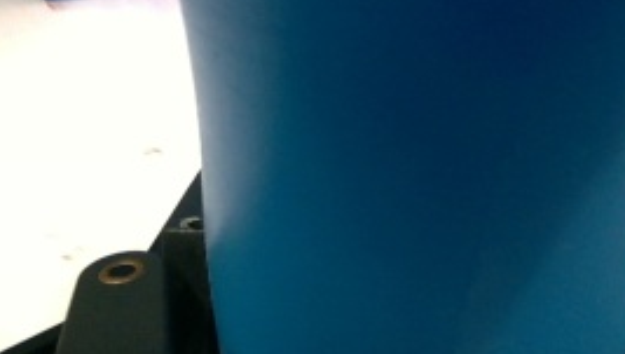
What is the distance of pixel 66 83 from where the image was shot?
271 mm

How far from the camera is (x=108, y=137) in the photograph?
236 mm

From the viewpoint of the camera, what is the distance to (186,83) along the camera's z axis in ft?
0.887

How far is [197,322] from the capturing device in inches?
3.26

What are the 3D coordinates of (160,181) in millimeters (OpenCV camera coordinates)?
(-63, 2, 213)

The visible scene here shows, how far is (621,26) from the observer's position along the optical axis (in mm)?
38

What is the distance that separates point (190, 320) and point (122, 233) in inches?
4.76

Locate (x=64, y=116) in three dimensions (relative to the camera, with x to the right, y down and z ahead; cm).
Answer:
(-12.0, -3.0, 24.9)

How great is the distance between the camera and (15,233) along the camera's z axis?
192mm

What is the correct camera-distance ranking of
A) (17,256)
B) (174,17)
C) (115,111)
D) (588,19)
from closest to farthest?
1. (588,19)
2. (17,256)
3. (115,111)
4. (174,17)

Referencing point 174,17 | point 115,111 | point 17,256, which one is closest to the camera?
point 17,256

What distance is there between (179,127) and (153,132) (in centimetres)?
1.2

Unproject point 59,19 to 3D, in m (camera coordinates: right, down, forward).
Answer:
(-0.164, -0.102, 0.329)

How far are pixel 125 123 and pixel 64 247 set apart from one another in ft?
0.250

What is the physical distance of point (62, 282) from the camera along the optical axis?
17.6 cm

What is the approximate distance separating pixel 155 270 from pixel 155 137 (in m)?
0.170

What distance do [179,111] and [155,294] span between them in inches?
7.51

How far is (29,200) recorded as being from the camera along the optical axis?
0.206m

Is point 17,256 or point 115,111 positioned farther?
point 115,111

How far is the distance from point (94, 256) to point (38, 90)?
128mm

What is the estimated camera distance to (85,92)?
0.867ft

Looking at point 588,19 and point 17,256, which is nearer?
point 588,19
